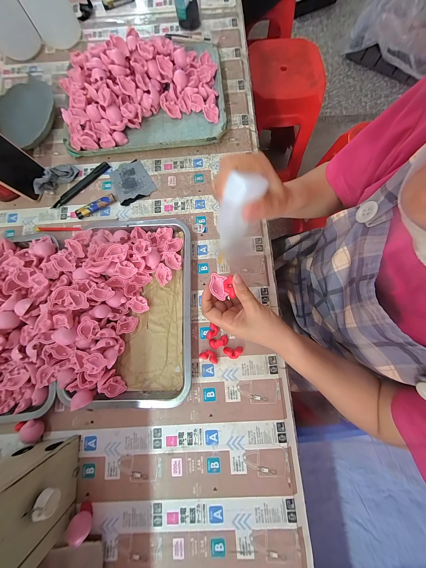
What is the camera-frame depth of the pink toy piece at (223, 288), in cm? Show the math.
Edges: (222, 275), (222, 301)
Actual size across the line of sight ≈ 3.5 cm
Apparent size = 301 − 275 = 26 px
Focal length ≈ 190 px
Depth = focal length × actual size / apparent size = 190 × 3.5 / 26 = 25.6 cm
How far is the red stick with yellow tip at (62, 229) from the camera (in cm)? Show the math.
Edges: (36, 229), (81, 229)
Actual size across the line of sight ≈ 9.0 cm
Apparent size = 81 − 36 = 45 px
Depth = focal length × actual size / apparent size = 190 × 9.0 / 45 = 38.0 cm
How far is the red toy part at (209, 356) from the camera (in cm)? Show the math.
Edges: (199, 354), (218, 361)
Actual size across the line of sight ≈ 3.3 cm
Apparent size = √((218 − 199)² + (361 − 354)²) = 20 px
Depth = focal length × actual size / apparent size = 190 × 3.3 / 20 = 31.4 cm
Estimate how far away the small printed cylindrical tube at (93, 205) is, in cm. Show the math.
Edges: (75, 216), (114, 197)
Actual size across the line of sight ≈ 8.7 cm
Apparent size = √((114 − 75)² + (216 − 197)²) = 43 px
Depth = focal length × actual size / apparent size = 190 × 8.7 / 43 = 38.4 cm
